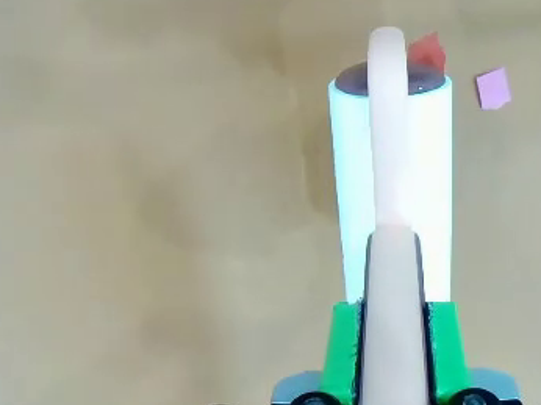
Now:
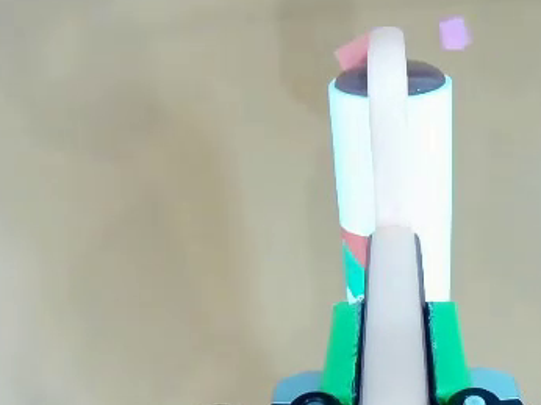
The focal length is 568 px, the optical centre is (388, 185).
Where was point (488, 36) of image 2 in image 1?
[529, 92]
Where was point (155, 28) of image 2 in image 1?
[124, 97]
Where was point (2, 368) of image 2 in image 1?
out of view
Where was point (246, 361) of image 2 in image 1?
out of view
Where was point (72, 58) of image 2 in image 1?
[19, 137]
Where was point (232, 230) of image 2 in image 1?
[230, 334]
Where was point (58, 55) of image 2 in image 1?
[1, 134]
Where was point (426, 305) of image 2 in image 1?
on the gripper
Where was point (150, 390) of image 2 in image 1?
out of view
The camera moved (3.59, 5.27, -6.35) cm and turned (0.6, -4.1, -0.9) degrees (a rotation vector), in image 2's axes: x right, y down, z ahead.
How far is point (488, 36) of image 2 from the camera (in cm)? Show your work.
Same point in image 1: (529, 92)
Lens distortion: small
With the camera's turn undone = (529, 92) rotated by (-0.6, 4.1, 0.9) degrees = (574, 99)
Disparity in x = 574 - 488 = 86 px
Pixels from centre = 574 - 388 = 186 px
Depth = (focal length × move right - pixels from centre × move ahead) / disparity = (568 × 3.59 - 186 × (-6.35)) / 86 = (2039.12 - (-1181.1)) / 86 = 3220.22 / 86 = 37.4 cm
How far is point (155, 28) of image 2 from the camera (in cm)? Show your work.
Same point in image 1: (124, 97)
Lens distortion: too large to triangulate
Estimated depth ≈ 30.3 cm
